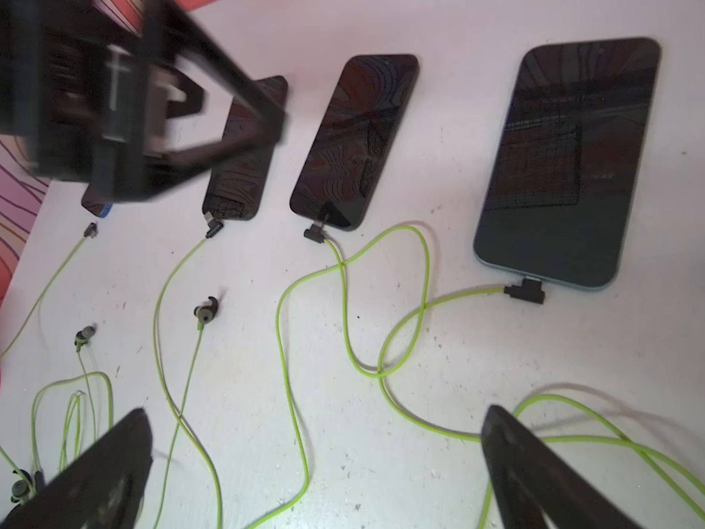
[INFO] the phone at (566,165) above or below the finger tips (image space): Above.
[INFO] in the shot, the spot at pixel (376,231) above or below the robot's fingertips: Above.
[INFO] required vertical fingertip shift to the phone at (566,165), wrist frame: Up 0.029 m.
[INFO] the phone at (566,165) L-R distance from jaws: Right 0.150 m.
